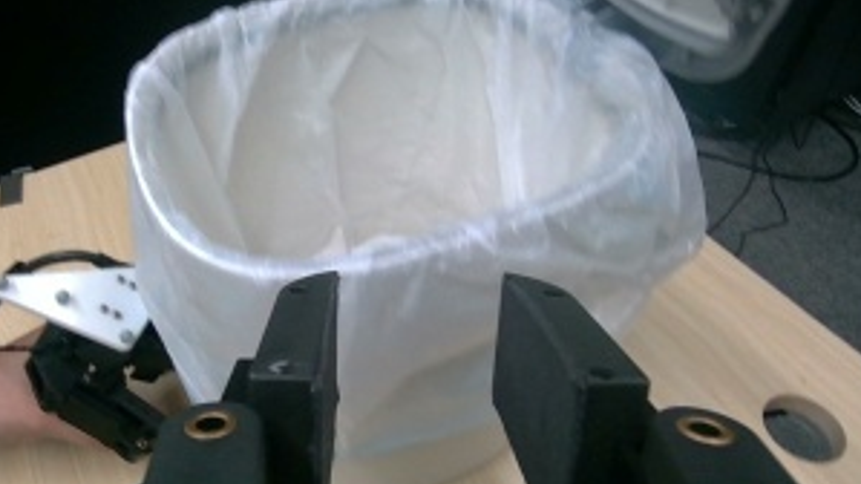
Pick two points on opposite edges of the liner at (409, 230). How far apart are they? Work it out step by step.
True size ≈ 22.8 cm
Endpoints: (141, 294), (696, 163)
Size in pixels = √((696 − 141)² + (294 − 163)²) = 570 px
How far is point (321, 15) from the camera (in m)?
0.317
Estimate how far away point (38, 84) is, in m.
1.203
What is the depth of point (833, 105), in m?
1.744
